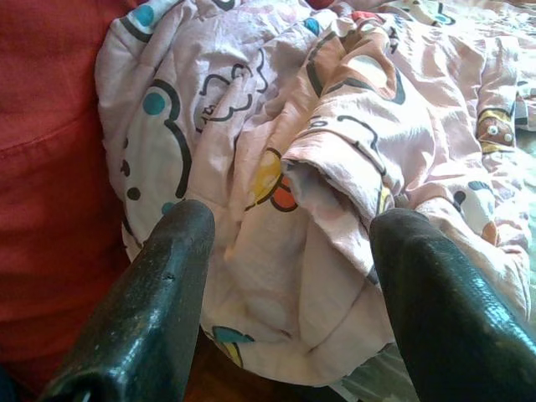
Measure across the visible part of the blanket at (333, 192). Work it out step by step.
Real size ≈ 49.0 cm
Edge pixels: (116, 192), (522, 192)
Size in pixels = 522 - 116 = 406 px
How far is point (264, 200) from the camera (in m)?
0.315
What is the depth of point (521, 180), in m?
0.363
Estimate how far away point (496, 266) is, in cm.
27.1
